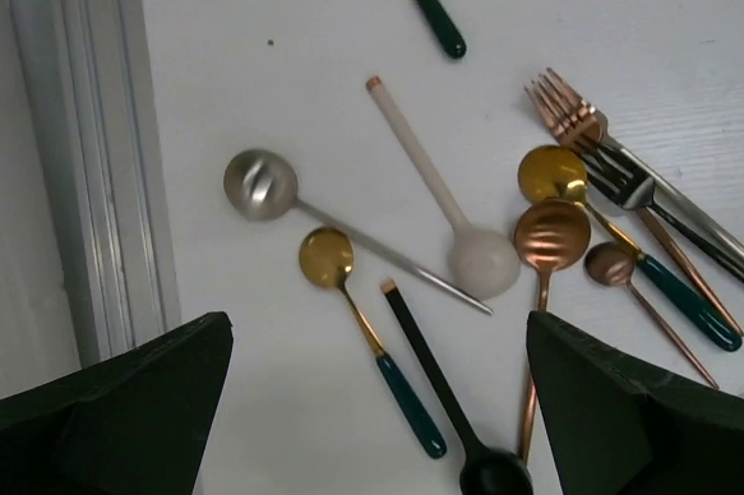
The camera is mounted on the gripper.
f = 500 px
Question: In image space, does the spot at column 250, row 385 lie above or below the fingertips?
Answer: Below.

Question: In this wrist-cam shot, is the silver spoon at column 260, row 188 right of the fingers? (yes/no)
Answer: no

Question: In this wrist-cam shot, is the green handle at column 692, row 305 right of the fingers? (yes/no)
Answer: yes

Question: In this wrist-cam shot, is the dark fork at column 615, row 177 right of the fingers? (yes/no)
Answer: yes

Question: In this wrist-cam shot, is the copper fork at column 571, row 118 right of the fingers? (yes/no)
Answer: yes

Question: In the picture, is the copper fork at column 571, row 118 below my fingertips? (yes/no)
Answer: No.

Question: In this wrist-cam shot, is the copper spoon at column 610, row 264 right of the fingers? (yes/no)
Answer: yes

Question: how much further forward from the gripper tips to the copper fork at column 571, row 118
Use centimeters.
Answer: 20.5 centimeters.

